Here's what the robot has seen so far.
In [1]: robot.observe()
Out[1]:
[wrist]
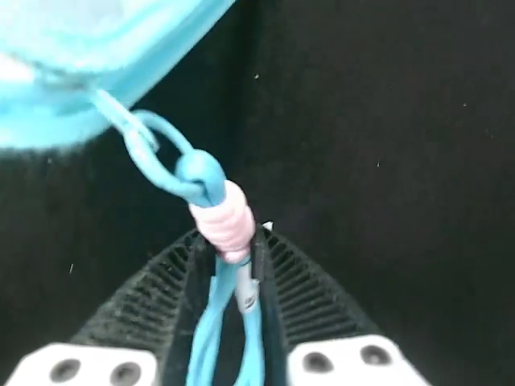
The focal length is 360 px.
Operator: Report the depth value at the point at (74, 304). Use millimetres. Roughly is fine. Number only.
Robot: 183
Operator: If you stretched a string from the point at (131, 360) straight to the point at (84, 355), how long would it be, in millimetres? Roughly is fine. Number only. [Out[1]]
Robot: 10
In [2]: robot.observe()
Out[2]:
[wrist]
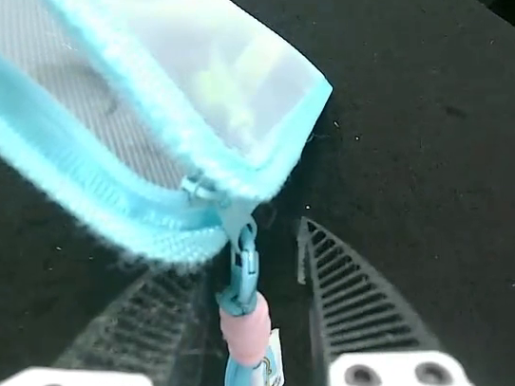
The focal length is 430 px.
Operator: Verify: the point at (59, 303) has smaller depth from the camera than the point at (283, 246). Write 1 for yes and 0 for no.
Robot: 1
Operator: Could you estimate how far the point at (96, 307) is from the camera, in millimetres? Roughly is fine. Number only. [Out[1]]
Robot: 184
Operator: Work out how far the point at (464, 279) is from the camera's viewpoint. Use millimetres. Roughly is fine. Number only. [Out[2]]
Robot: 232
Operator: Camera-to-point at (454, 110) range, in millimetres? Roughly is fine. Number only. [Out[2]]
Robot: 285
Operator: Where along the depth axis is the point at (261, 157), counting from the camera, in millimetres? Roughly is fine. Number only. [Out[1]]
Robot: 201
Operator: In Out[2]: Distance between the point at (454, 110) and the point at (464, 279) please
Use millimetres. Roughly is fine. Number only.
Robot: 116
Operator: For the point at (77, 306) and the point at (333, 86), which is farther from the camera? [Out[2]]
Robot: point at (333, 86)
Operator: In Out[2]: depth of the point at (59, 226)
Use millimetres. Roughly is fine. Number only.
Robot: 197
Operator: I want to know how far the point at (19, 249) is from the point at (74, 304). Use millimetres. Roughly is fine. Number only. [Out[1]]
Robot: 40
